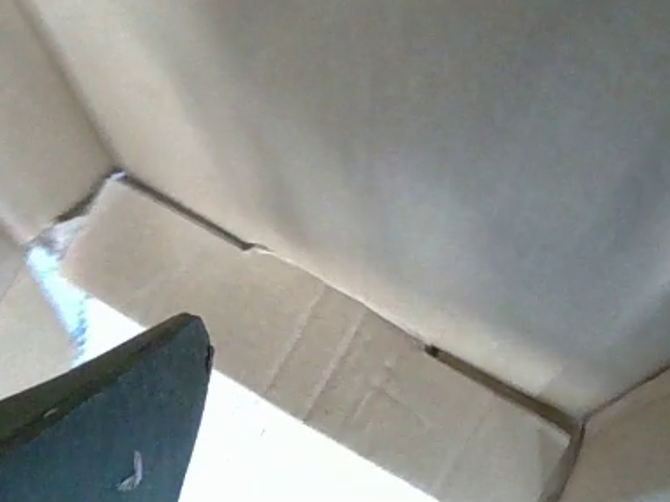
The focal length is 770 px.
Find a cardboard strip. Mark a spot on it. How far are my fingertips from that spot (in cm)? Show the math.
Where the fingertips would meet: pixel (424, 331), depth ≈ 14.9 cm
Cardboard strip: pixel (309, 347), depth ≈ 19.3 cm
Ahead = object depth - fingertip depth = 19.3 - 14.9 = 4.4 cm
Right of the fingertips ≈ -2.9 cm
Down from the fingertips ≈ 1.0 cm
Total distance = √(ahead² + right² + down²) = √(4.4² + (-2.9)² + 1.0²) = 5.4 cm
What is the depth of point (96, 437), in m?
0.101
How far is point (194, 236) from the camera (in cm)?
19.7
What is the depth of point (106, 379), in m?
0.106
